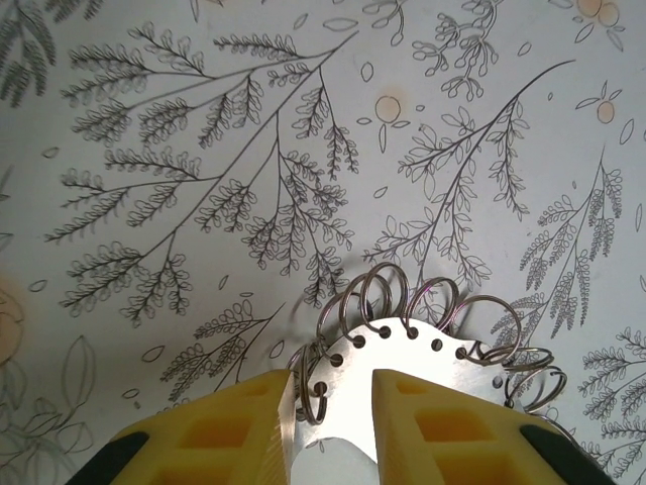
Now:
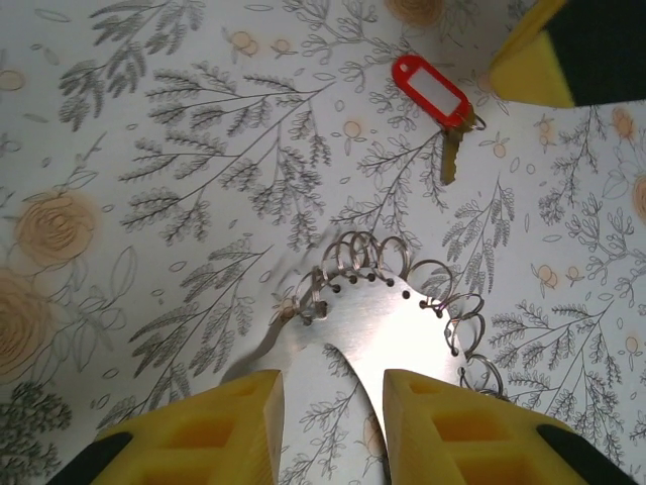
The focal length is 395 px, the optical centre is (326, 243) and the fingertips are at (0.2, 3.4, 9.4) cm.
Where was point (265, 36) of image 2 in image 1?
out of view
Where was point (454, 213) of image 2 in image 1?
[538, 219]
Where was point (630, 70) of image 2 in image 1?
out of view
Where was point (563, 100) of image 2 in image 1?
out of view
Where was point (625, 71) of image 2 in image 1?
out of view
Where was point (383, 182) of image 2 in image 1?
[436, 187]
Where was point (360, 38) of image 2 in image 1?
out of view
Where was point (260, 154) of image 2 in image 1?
[253, 168]
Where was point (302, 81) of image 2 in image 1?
[306, 37]
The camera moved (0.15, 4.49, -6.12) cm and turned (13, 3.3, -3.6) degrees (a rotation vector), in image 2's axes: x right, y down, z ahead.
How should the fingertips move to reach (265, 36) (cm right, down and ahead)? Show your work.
Match in image 1: out of view, so can't triangulate
Depth: about 19.7 cm
Right of the camera = (x - centre x) * depth / focal length = (265 - 326) * 19.7 / 395 = -3.0 cm
Down from the camera = (y - centre y) * depth / focal length = (36 - 243) * 19.7 / 395 = -10.3 cm
From the fingertips = (right, down, depth) - fingertips = (-3.0, -10.3, 19.7) - (0.2, 3.4, 9.4) = (-3.2, -13.7, 10.3) cm
If I closed now, would that point be between the fingertips? no
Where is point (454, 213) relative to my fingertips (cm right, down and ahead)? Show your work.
Match in image 1: (538, 219)
Lens distortion: small
With the camera's turn undone = (538, 219) rotated by (-13, -3.3, 3.6) degrees = (511, 321)
Shift in y = 321 - 213 = 108 px
Pixels from centre = 321 - 243 = 78 px
Depth = (focal length * move down - pixels from centre * move ahead) / shift = (395 * 4.49 - 78 * (-6.12)) / 108 = (1773.55 - (-477.36)) / 108 = 2250.91 / 108 = 20.8 cm
Right of the camera = (x - centre x) * depth / focal length = (454 - 326) * 20.8 / 395 = 6.7 cm
Down from the camera = (y - centre y) * depth / focal length = (213 - 243) * 20.8 / 395 = -1.6 cm
From the fingertips = (right, down, depth) - fingertips = (6.7, -1.6, 20.8) - (0.2, 3.4, 9.4) = (6.5, -5.0, 11.4) cm
If I closed now, would that point be between the fingertips? no
